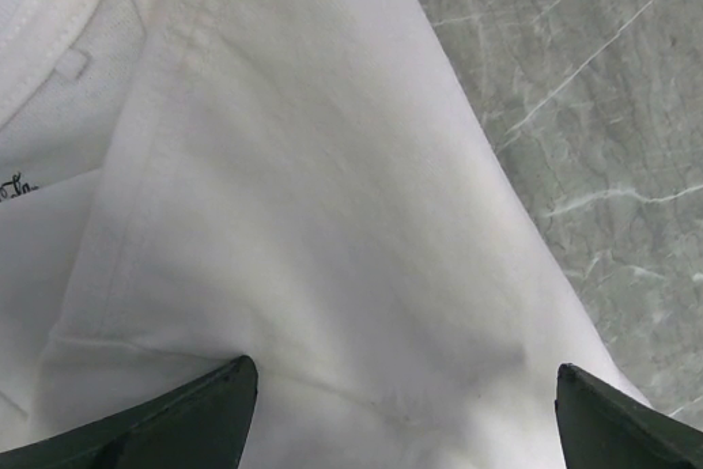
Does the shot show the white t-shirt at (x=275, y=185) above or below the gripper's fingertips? above
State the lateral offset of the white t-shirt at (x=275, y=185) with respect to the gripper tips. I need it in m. left: 0.032 meters
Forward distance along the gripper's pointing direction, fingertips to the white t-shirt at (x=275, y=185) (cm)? ~3.0 centimeters
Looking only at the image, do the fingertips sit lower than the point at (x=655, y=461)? no
